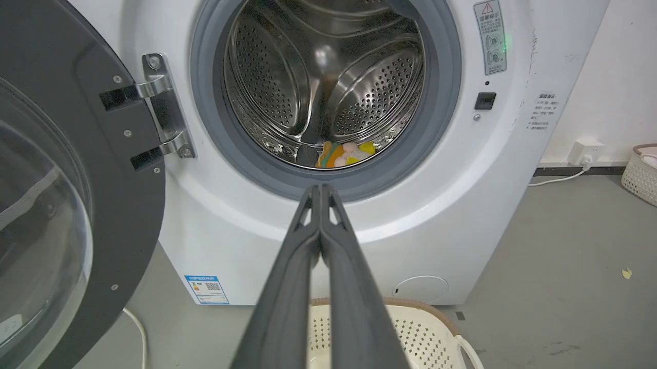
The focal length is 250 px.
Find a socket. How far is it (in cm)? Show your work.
Position in the image: (587, 146)
Opposite edges: (579, 166), (591, 139)
Span in pixels = √((591 - 579)² + (166 - 139)²) = 30 px
Real span ≈ 11.0 cm
Depth = focal length × real span / span in pixels = 250 × 11.0 / 30 = 91.7 cm
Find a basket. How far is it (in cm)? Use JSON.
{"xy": [432, 341], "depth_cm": 43.7}
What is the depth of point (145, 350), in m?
0.521
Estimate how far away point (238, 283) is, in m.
0.523
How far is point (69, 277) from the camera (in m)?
0.227
